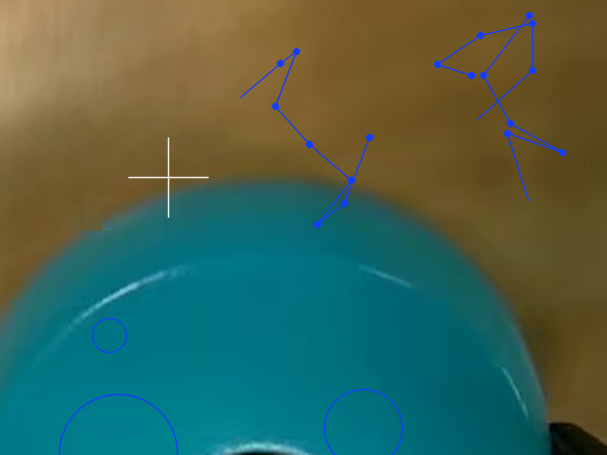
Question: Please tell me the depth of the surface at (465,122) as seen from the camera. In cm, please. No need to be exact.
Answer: 9

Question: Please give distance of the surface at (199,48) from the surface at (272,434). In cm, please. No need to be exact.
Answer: 4

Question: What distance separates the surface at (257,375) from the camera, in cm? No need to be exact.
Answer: 8

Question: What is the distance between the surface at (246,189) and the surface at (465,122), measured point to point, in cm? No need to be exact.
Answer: 3

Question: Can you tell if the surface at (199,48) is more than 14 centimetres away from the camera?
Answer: No

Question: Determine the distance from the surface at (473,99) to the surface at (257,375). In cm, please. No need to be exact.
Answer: 4

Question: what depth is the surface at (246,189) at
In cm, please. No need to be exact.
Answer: 8

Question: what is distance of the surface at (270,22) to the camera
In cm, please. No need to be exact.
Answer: 9

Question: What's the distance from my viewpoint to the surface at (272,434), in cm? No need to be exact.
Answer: 8

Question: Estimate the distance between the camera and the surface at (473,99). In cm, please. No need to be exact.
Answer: 9

